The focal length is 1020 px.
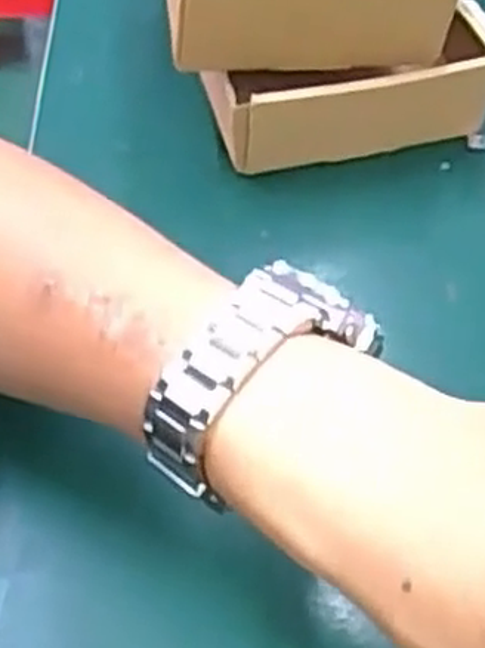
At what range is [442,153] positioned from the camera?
0.513 m

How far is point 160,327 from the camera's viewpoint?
0.307m

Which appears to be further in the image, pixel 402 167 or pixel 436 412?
pixel 402 167

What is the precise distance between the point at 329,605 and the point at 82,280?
0.528 feet

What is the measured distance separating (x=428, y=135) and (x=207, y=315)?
244 mm

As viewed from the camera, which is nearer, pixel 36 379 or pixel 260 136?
pixel 36 379

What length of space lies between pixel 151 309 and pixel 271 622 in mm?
147

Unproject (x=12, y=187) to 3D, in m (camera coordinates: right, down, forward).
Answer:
(-0.082, -0.049, 0.360)

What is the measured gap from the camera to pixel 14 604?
15.37 inches

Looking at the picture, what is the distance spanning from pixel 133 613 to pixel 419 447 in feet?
0.553

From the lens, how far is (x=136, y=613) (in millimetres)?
395

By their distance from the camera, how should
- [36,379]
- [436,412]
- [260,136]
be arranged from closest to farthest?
[436,412]
[36,379]
[260,136]

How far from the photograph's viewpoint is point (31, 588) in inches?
15.57

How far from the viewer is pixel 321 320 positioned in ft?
1.002

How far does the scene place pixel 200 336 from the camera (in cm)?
30.1

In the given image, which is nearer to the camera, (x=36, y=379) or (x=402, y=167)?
(x=36, y=379)

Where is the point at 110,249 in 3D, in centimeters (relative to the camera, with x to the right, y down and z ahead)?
(-4.4, -2.5, 33.6)

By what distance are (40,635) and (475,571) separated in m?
0.197

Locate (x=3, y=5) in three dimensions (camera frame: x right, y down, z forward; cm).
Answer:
(-35.3, -47.0, 145.5)

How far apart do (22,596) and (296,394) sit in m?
0.164

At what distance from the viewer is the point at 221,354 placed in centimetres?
29.6

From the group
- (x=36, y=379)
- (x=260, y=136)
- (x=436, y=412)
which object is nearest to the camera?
(x=436, y=412)

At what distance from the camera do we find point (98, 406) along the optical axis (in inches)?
13.46
